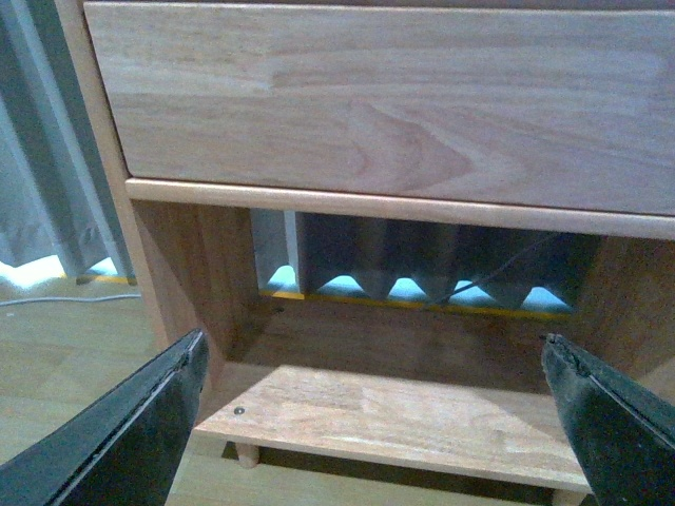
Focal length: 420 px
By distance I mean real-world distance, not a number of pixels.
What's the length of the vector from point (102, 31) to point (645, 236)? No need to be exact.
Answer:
0.44 m
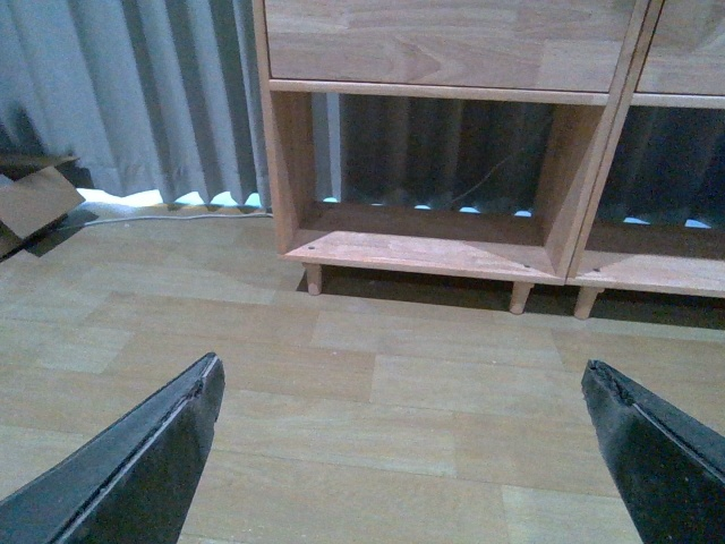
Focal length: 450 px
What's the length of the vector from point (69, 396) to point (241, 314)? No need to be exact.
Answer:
0.34 m
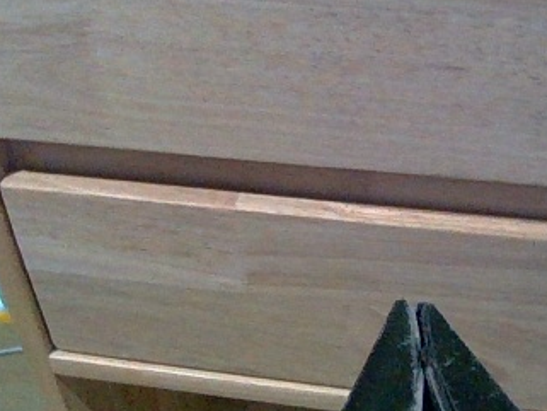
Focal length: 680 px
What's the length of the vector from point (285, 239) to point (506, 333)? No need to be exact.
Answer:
0.13 m
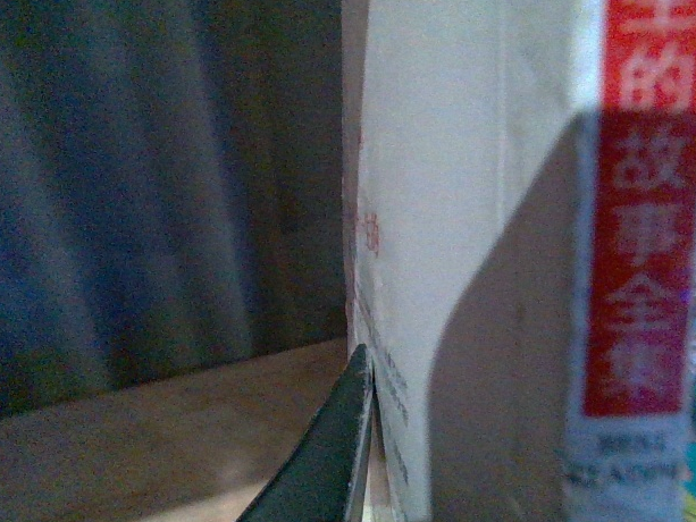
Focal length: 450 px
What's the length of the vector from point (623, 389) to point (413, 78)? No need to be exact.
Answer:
0.05 m
